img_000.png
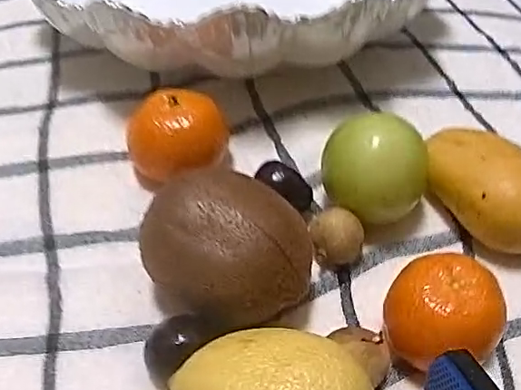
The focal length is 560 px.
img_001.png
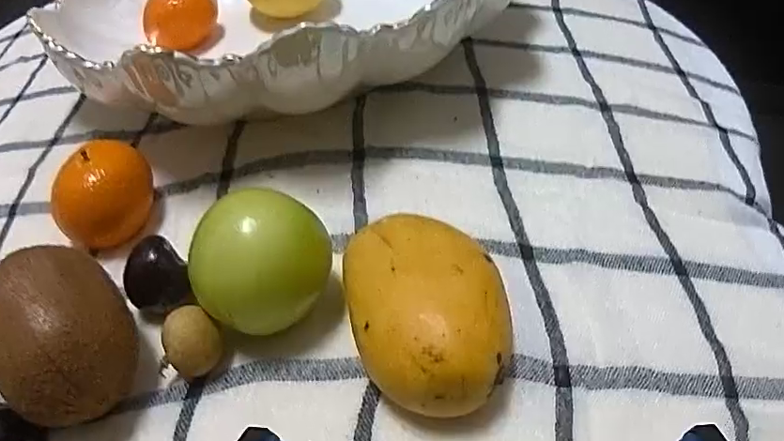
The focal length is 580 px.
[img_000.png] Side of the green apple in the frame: right.
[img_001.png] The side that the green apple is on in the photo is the left.
